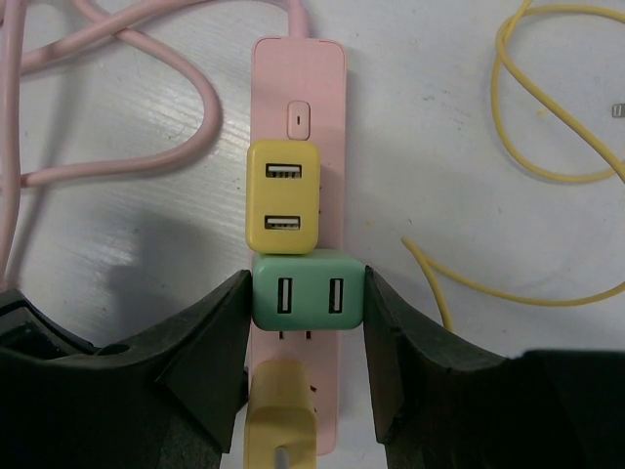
### Hey, the place where the yellow USB plug at [283, 166] is: how would the pink power strip at [296, 70] have to move to get there, in the camera's left/right, up/down and forward/back?
A: left 0.002 meters; down 0.049 meters; back 0.040 meters
B: left 0.002 meters; up 0.049 meters; back 0.040 meters
A: left 0.002 meters; down 0.049 meters; back 0.040 meters

### So the gripper opens to 0.04 meters. Is the yellow USB plug narrow enough for it?
A: Yes
B: No
A: Yes

